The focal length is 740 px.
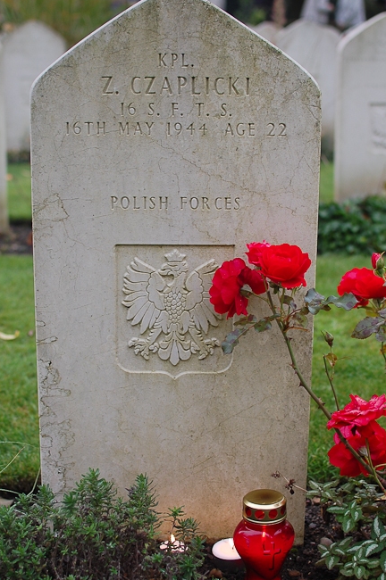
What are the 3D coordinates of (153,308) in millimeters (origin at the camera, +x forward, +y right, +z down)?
(2522, -136, 63)

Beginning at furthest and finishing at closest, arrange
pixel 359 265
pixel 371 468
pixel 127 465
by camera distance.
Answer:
1. pixel 359 265
2. pixel 127 465
3. pixel 371 468

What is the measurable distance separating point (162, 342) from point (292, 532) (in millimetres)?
754

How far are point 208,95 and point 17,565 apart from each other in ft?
5.06

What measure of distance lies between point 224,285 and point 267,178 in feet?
1.32

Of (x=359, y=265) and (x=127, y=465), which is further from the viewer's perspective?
(x=359, y=265)

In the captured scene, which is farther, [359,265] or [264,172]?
[359,265]

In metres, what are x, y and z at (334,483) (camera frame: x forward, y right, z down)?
(2.44, 0.47, 0.64)

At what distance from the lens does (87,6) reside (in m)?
12.3

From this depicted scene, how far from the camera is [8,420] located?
3.42m

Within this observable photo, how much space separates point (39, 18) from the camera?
12.1m

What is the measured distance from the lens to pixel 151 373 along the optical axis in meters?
2.55

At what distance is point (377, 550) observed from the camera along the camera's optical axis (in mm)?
2213

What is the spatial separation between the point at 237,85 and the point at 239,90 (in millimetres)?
19

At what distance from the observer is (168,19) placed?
2.34 m

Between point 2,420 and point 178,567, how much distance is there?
1.51 meters

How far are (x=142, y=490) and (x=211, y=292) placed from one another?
647mm

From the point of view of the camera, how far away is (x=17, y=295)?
207 inches

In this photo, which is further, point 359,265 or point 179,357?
point 359,265

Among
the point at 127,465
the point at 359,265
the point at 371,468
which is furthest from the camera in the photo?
the point at 359,265

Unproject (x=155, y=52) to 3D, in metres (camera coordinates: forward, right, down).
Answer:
(2.36, -0.12, -0.76)

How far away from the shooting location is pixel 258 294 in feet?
7.67

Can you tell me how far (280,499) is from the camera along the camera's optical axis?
233 centimetres
